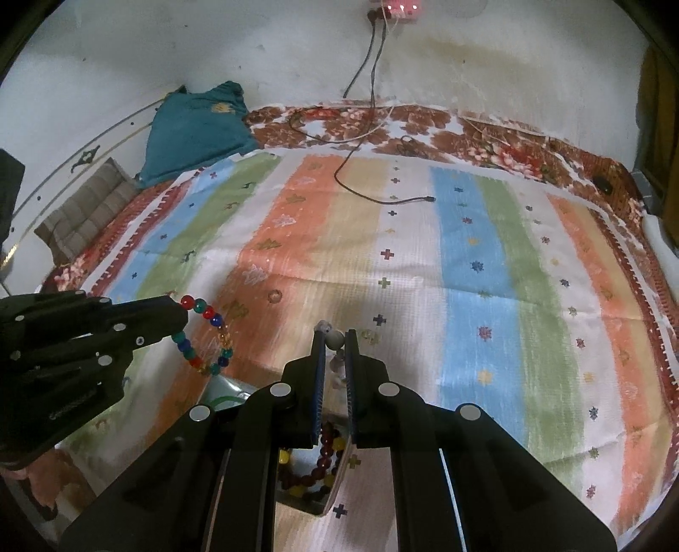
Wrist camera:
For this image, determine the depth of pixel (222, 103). About 795 millimetres
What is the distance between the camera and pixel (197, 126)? About 675 millimetres
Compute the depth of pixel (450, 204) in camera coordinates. About 466 millimetres
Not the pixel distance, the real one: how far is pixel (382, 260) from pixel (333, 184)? About 233 millimetres
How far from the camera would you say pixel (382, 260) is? About 378 millimetres
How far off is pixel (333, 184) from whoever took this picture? About 522 millimetres
